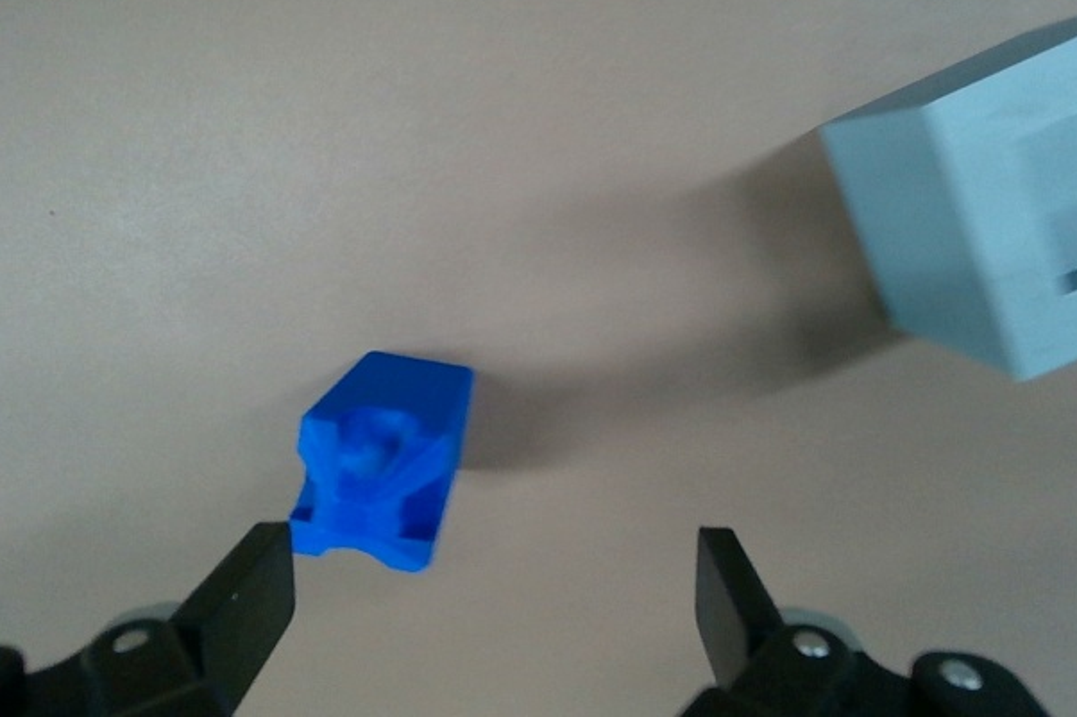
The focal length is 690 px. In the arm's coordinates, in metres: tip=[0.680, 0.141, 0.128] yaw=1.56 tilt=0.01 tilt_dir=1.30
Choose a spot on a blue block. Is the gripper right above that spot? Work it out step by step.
Blue block: at (977, 172)
Where the gripper would land: (525, 375)
Error right in the picture ≈ 0.135 m
Error up in the picture ≈ 0.078 m
Picture right, in the arm's axes = (cos(yaw), sin(yaw)) = (cos(1.56), sin(1.56)) = (0.011, 1.000)
Picture up, in the arm's axes = (-sin(yaw), cos(yaw)) = (-1.000, 0.011)
Move = error right * picture right + error up * picture up = 0.135 * (0.011, 1.000) + 0.078 * (-1.000, 0.011) = (-0.077, 0.136) m
New position = tip + move = (0.680, 0.141) + (-0.077, 0.136) = (0.603, 0.277) m
Distance to move = sqrt((-0.077)^2 + 0.136^2) = 0.156 m
Lined up (within 0.02 m)? 0.156 >= 0.02, so no
